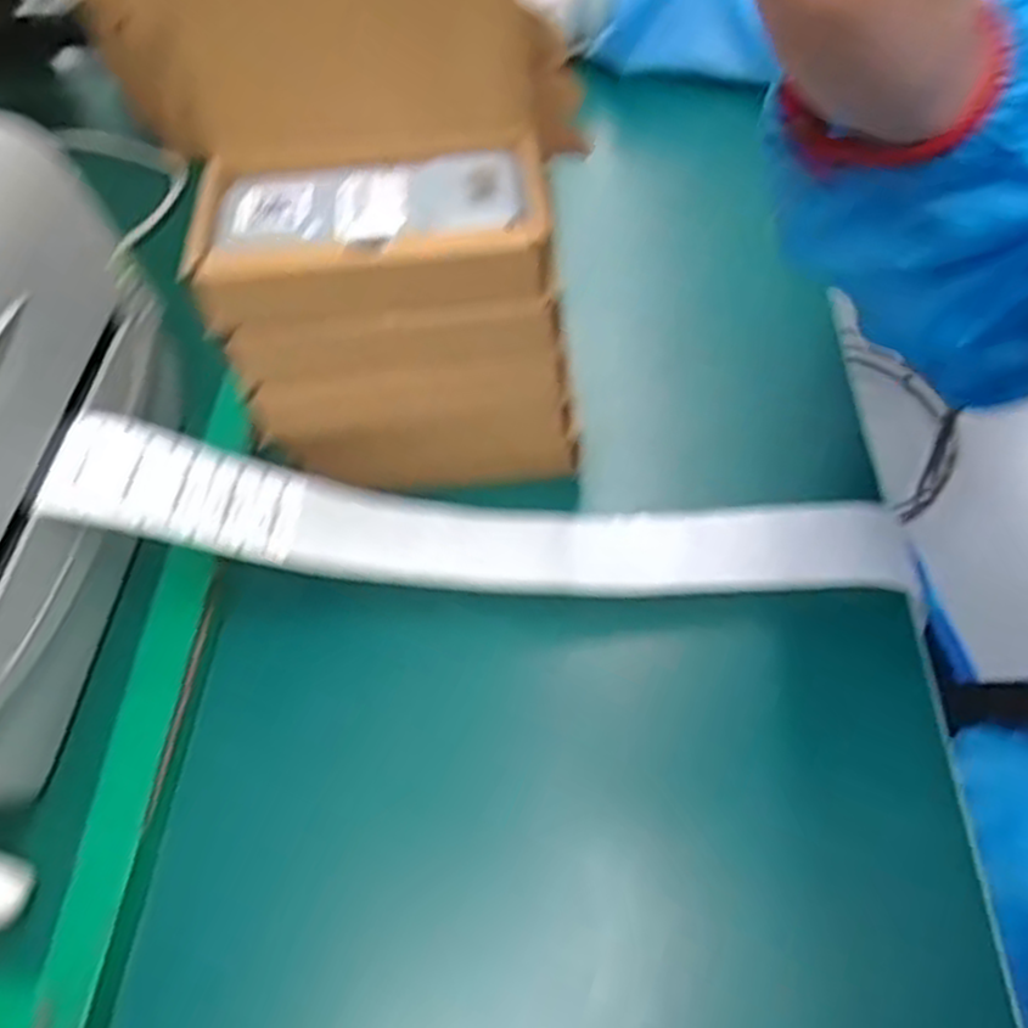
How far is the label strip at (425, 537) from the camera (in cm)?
37.6
